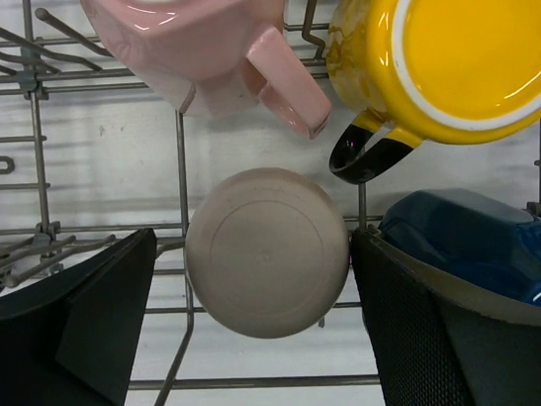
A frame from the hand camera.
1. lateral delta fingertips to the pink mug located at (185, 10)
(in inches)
left by 0.7
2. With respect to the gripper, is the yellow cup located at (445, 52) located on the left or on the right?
right
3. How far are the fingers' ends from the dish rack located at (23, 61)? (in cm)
18.0
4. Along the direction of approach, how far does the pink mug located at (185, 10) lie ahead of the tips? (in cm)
3.1
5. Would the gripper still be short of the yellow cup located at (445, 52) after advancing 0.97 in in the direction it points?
Yes
